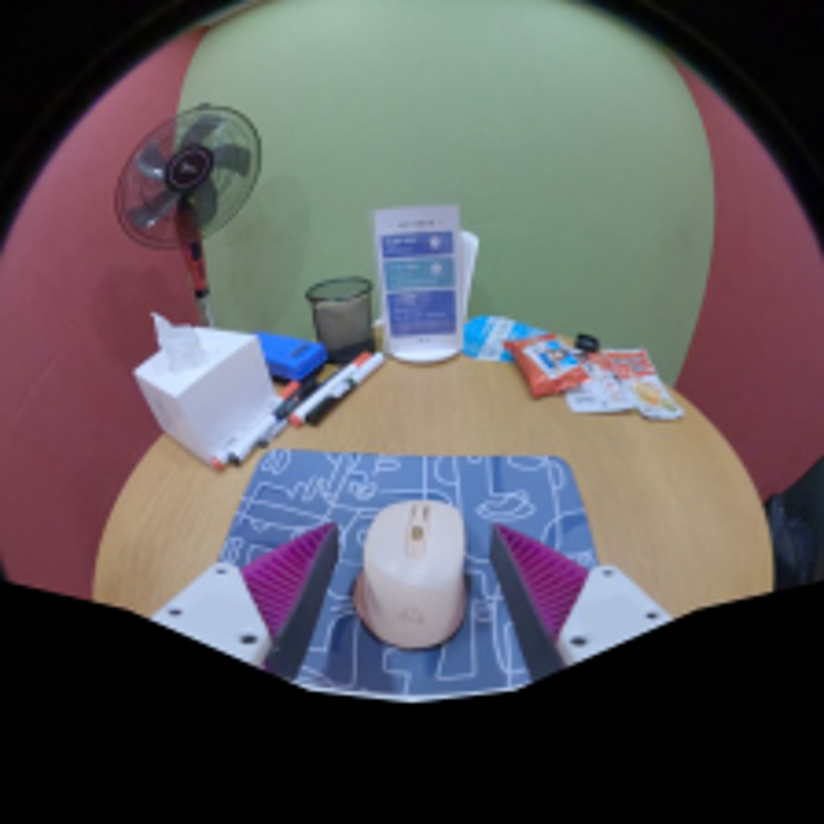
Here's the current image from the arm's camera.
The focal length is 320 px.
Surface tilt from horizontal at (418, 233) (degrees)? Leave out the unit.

83

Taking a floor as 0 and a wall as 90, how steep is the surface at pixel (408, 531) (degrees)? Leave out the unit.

18

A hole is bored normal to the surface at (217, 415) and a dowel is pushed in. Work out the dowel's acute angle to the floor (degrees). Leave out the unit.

3

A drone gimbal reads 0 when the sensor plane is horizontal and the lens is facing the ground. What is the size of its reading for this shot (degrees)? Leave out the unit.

49

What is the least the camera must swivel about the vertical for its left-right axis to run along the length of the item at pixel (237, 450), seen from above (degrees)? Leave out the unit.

58

